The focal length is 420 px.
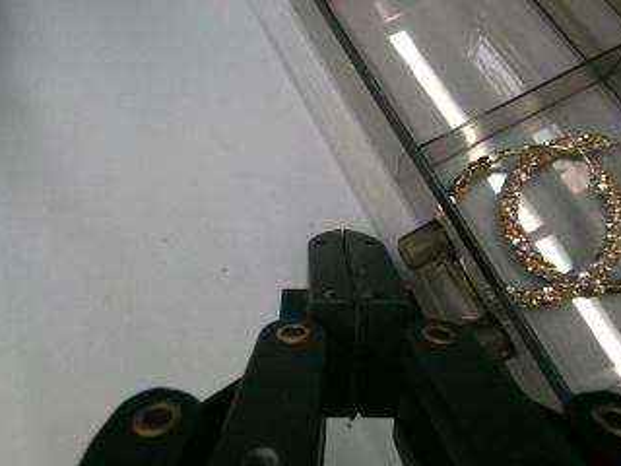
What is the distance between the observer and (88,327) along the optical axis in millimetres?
126

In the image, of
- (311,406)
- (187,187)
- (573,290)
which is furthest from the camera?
(187,187)

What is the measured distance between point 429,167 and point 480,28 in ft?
0.17

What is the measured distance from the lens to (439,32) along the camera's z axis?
139mm

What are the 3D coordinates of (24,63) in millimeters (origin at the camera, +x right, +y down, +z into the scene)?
(-111, -66, 159)

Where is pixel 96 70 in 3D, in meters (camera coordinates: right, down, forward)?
(-0.080, -0.060, 0.153)

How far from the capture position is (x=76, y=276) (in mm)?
131

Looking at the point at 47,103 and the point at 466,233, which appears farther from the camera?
the point at 47,103

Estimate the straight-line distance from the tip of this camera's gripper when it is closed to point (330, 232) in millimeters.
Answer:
12

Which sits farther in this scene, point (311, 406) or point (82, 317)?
point (82, 317)

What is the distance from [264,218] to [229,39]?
69 mm

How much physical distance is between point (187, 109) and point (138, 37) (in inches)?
1.56

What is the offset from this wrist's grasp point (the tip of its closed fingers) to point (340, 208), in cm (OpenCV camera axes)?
(0.3, -1.4, 1.4)

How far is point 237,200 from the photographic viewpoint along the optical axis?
13.1cm

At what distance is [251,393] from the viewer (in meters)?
0.06

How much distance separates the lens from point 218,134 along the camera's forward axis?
0.14 m

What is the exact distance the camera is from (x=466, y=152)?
0.13 metres

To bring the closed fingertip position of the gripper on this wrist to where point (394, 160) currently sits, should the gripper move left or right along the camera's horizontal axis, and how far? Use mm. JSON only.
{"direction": "right", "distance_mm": 20}

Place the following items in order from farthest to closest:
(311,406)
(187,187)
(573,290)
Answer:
1. (187,187)
2. (573,290)
3. (311,406)

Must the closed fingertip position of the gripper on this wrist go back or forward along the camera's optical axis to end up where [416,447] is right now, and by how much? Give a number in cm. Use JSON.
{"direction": "back", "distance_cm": 4.8}

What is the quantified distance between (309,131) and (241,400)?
98 millimetres

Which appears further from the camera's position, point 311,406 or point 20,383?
point 20,383

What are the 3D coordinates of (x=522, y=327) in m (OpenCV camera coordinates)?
(0.054, 0.024, 0.109)

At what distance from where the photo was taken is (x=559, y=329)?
11.0 centimetres

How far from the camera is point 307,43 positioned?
0.474 ft

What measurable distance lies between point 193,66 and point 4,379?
0.12 metres

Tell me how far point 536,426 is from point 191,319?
0.313 ft
